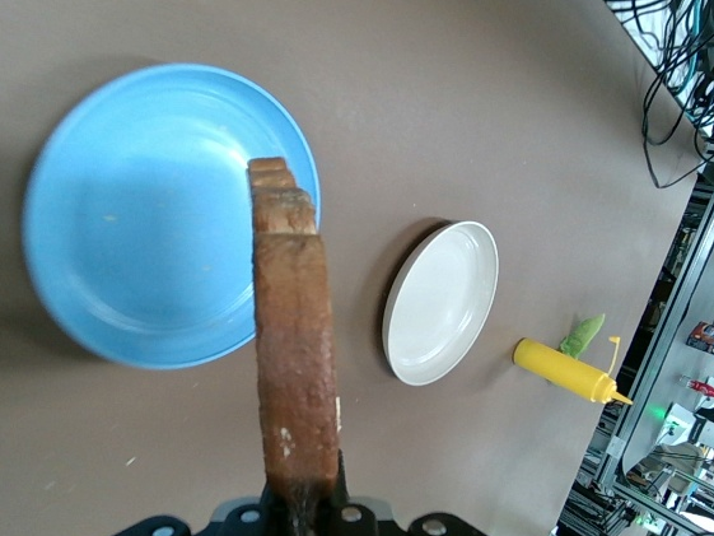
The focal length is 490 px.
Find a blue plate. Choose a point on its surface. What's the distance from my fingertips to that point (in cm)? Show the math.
Where the fingertips would meet: at (309, 476), depth: about 16.4 cm
Blue plate: at (136, 220), depth: about 31.2 cm
Forward = object depth - fingertip depth = 31.2 - 16.4 = 14.8 cm
Right of the fingertips: about -11.9 cm
Down from the fingertips: about -10.6 cm
Straight-line distance = sqrt(forward^2 + right^2 + down^2) = sqrt(14.8^2 + (-11.9)^2 + (-10.6)^2) = 21.7 cm
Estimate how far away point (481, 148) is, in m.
0.568
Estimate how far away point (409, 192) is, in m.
0.507
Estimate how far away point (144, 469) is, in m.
0.394
